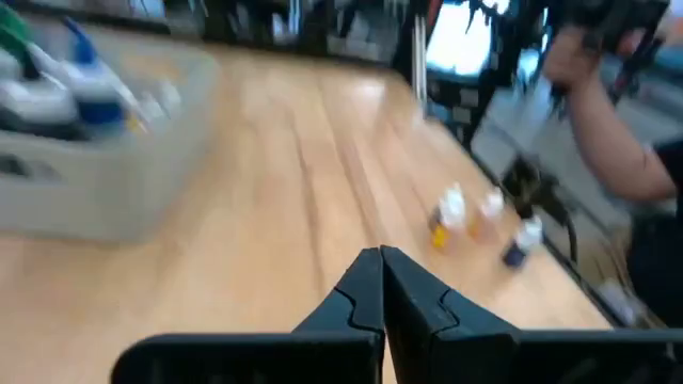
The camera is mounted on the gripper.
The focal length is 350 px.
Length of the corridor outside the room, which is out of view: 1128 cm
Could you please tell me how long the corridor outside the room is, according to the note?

The corridor is 1128 cm long, according to the note.

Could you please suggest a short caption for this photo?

Gripper over a wooden workbench

The loose bottles near (490, 217), relative to the gripper: left side or right side? Tell me briefly.

The loose bottles near (490, 217)? right.

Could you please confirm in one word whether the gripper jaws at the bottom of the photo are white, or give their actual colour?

Black

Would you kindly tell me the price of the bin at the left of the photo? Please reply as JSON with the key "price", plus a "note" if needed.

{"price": null, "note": "Sorry, the price can't be told from the photo."}

